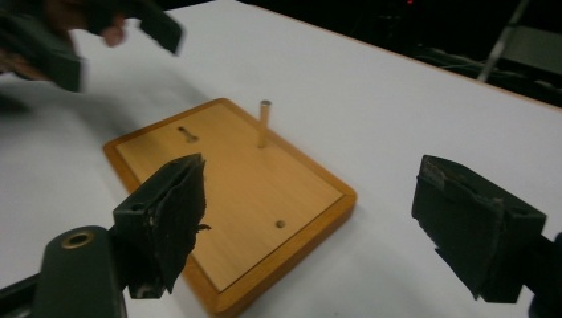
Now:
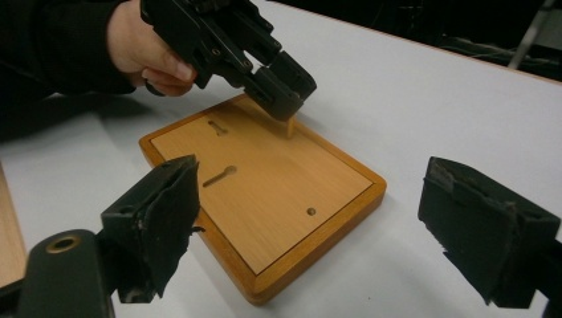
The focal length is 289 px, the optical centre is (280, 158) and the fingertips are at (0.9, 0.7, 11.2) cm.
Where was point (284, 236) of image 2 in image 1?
[251, 251]
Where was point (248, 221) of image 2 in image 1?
[214, 235]
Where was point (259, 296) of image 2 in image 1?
[222, 315]
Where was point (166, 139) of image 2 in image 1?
[132, 146]
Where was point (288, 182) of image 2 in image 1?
[258, 193]
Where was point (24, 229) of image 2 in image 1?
out of view
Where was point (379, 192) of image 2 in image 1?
[349, 204]
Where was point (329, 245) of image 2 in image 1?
[297, 260]
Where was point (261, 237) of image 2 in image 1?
[227, 252]
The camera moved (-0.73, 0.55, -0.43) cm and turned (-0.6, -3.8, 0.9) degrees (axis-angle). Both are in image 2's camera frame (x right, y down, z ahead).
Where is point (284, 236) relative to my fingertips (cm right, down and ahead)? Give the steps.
In image 1: (251, 251)
Lens distortion: small
Corrected for the turn = (251, 251) rotated by (0.6, 3.8, -0.9) degrees = (272, 248)
Shift in x = 272 - 284 = -12 px
Pixels from centre = 272 - 280 = -8 px
Depth = (focal length × move right - pixels from centre × move ahead) / shift = (289 × (-0.73) - (-8) × (-0.43)) / (-12) = (-210.97 - 3.44) / (-12) = -214.41 / (-12) = 17.9 cm
Right of the camera = (x - centre x) × depth / focal length = (284 - 280) × 17.9 / 289 = 0.2 cm
Down from the camera = (y - centre y) × depth / focal length = (236 - 158) × 17.9 / 289 = 4.8 cm
Offset = (right, down, depth) - fingertips = (0.2, 4.8, 17.9) - (0.9, 0.7, 11.2) = (-0.7, 4.1, 6.7) cm
Between the fingers? no
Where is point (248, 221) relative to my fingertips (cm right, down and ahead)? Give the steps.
In image 1: (214, 235)
Lens distortion: small
Corrected for the turn = (214, 235) rotated by (0.6, 3.8, -0.9) degrees = (235, 232)
Shift in x = 235 - 248 = -13 px
Pixels from centre = 235 - 280 = -45 px
Depth = (focal length × move right - pixels from centre × move ahead) / shift = (289 × (-0.73) - (-45) × (-0.43)) / (-13) = (-210.97 - 19.35) / (-13) = -230.32 / (-13) = 17.7 cm
Right of the camera = (x - centre x) × depth / focal length = (248 - 280) × 17.7 / 289 = -2.0 cm
Down from the camera = (y - centre y) × depth / focal length = (221 - 158) × 17.7 / 289 = 3.9 cm
Offset = (right, down, depth) - fingertips = (-2.0, 3.9, 17.7) - (0.9, 0.7, 11.2) = (-2.9, 3.2, 6.5) cm
Between the fingers? no
